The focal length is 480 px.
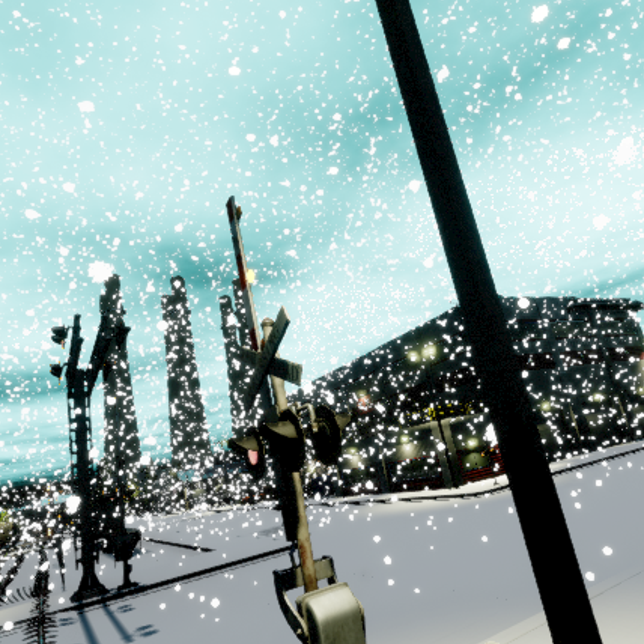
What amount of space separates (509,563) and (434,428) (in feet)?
76.4

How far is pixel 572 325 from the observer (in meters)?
48.4

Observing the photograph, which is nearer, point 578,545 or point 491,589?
point 491,589

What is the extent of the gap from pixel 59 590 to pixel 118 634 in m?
11.8

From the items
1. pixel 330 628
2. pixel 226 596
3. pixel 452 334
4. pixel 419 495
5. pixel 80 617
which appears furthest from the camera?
pixel 452 334

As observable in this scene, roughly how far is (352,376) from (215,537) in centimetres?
3108

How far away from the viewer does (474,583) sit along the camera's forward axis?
11634 mm

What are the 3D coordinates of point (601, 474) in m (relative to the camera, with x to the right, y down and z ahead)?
(16.24, 8.94, 27.69)

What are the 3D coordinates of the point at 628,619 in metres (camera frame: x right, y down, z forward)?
(4.75, 4.63, 7.33)

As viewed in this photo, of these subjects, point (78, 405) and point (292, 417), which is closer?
point (292, 417)

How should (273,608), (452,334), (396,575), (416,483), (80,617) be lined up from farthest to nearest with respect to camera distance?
(452,334) > (416,483) > (80,617) > (396,575) > (273,608)

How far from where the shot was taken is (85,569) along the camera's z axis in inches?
729

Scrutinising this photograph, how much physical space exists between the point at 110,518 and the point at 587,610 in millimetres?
51249

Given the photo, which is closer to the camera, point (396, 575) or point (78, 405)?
point (396, 575)

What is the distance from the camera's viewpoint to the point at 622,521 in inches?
595

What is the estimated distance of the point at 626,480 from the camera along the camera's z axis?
23.5m

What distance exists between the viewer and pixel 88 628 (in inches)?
578

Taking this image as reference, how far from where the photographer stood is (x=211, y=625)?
40.7 ft

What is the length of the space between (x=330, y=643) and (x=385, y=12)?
5987 millimetres

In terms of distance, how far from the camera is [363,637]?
5270 millimetres

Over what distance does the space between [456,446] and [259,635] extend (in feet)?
90.2

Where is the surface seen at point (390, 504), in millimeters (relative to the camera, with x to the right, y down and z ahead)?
(4855, 13005, 33668)

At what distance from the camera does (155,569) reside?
73.7ft
